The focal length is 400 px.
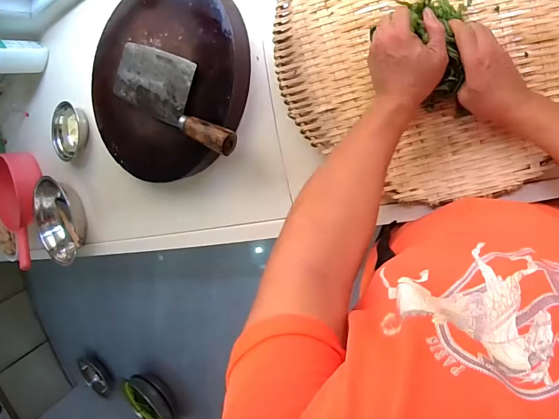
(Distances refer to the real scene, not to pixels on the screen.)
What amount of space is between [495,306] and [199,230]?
55.6cm

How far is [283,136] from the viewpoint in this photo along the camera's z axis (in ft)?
2.046

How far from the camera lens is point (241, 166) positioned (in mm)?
660

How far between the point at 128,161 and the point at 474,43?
618mm

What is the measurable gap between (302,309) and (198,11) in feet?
1.629

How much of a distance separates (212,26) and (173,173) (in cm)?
24.5

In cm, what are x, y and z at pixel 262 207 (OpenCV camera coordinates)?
(-2.9, -0.4, 65.3)

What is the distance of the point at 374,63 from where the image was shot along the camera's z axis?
45.5cm

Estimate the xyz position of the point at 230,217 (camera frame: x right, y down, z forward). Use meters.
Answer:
(-0.086, 0.014, 0.683)

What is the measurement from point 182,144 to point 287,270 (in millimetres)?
367

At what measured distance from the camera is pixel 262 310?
1.114 feet

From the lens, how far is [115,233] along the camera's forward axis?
2.698 ft

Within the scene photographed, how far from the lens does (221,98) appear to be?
60.0 centimetres

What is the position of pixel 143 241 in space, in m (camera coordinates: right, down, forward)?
(-0.291, 0.068, 0.795)

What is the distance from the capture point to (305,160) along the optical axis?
2.013 ft

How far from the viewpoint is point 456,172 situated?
1.655 ft

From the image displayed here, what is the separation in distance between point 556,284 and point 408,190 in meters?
0.315

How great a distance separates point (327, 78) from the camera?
560 mm
